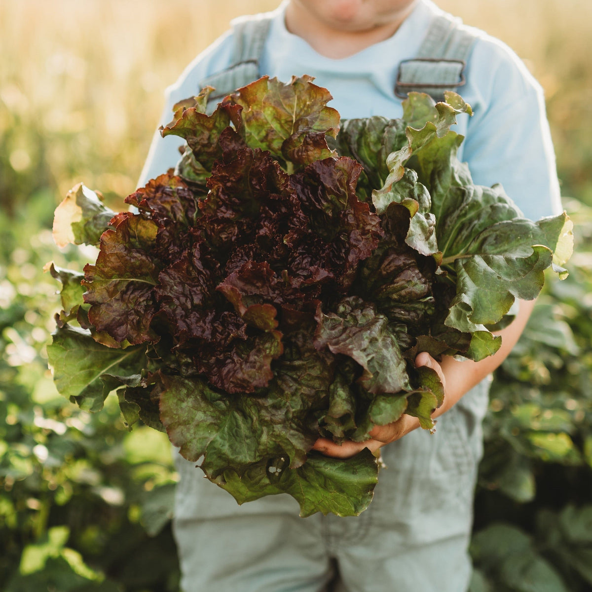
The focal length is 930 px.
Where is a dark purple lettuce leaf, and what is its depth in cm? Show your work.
Location: (337, 216)
Edges: (321, 160), (350, 284)
Apparent size = sqrt((350 - 321)^2 + (284 - 160)^2) = 127 px
Actual size ≈ 8.1 cm
Depth = focal length * actual size / apparent size = 930 * 8.1 / 127 = 59.3 cm
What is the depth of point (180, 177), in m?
0.649
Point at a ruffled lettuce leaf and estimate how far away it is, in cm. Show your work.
Location: (124, 281)
Edges: (119, 340), (130, 213)
Apparent size = sqrt((130 - 119)^2 + (340 - 213)^2) = 127 px
Actual size ≈ 8.2 cm
Depth = focal length * actual size / apparent size = 930 * 8.2 / 127 = 60.0 cm
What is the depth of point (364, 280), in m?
0.610
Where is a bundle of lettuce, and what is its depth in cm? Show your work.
Location: (293, 285)
Edges: (55, 370), (563, 214)
Apparent size = sqrt((563 - 55)^2 + (370 - 214)^2) = 531 px
Actual size ≈ 34.3 cm
Depth = focal length * actual size / apparent size = 930 * 34.3 / 531 = 60.1 cm
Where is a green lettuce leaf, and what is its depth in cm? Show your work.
Location: (311, 483)
Edges: (216, 482), (376, 482)
Apparent size = 376 - 216 = 160 px
Actual size ≈ 10.5 cm
Depth = focal length * actual size / apparent size = 930 * 10.5 / 160 = 61.0 cm
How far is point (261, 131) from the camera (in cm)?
63.7
